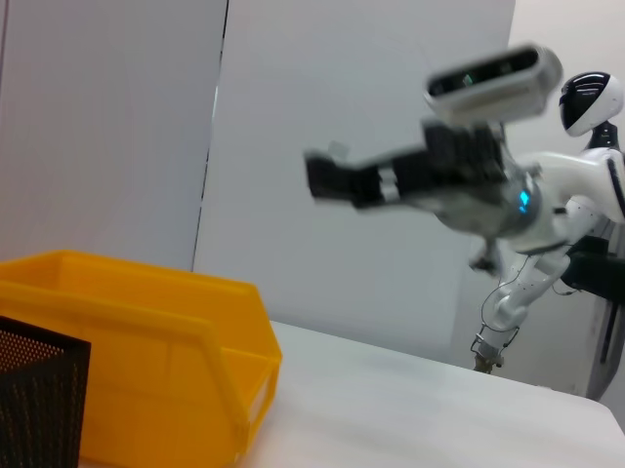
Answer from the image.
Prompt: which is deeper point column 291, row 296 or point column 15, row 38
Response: Between point column 291, row 296 and point column 15, row 38, the object deeper in the scene is point column 291, row 296.

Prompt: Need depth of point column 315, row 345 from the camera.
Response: The image puts point column 315, row 345 at a depth of 790 millimeters.

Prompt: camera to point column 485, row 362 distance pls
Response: Point column 485, row 362 appears at a camera distance of 1969 millimeters.

